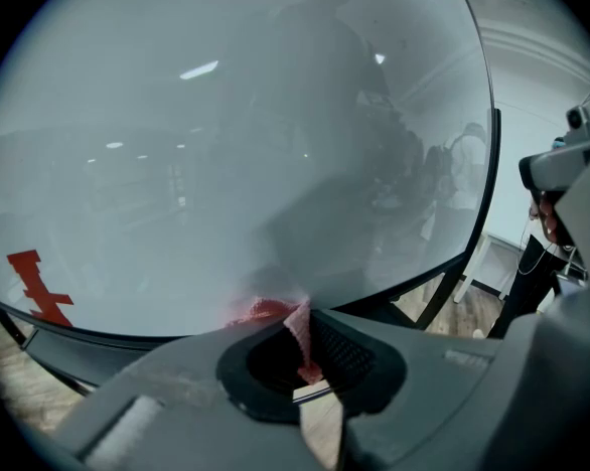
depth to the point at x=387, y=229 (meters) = 0.119
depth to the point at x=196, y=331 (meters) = 0.112
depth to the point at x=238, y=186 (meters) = 0.073
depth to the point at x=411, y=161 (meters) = 0.106
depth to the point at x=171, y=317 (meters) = 0.087
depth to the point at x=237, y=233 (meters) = 0.105
